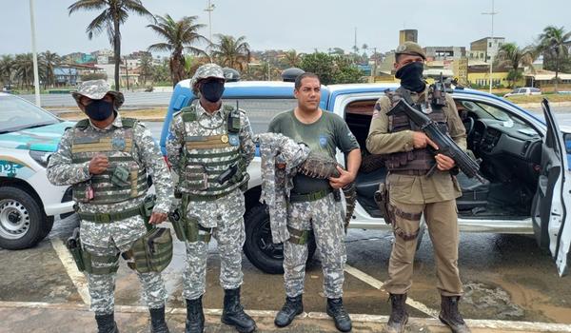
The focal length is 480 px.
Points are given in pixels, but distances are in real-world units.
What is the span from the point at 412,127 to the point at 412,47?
508 mm

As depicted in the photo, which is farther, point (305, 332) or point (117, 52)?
point (117, 52)

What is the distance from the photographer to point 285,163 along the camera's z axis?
3084mm

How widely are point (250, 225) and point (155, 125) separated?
15.5 m

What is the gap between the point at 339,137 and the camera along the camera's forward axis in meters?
3.19

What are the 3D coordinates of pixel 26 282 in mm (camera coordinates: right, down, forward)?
(-2284, 1018, 4262)

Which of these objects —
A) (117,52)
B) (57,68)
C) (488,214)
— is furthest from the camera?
(57,68)

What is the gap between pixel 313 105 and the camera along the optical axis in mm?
3059

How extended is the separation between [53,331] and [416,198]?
2.52 meters

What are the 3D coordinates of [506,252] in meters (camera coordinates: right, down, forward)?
(2.19, 0.85, 4.79)

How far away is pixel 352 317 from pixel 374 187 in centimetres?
148

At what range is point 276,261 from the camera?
4.26 m

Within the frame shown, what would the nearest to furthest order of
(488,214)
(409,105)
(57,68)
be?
(409,105) < (488,214) < (57,68)

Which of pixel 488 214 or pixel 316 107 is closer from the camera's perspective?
pixel 316 107

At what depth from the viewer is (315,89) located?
3.04 m

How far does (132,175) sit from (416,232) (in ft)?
5.91

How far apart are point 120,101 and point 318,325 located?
192 centimetres

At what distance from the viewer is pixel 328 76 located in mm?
34344

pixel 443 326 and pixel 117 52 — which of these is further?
pixel 117 52

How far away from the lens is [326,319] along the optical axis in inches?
129

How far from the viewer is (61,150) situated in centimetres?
289

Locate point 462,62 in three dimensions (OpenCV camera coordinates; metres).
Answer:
(21.74, -12.83, 59.59)

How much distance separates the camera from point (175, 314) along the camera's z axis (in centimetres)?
339
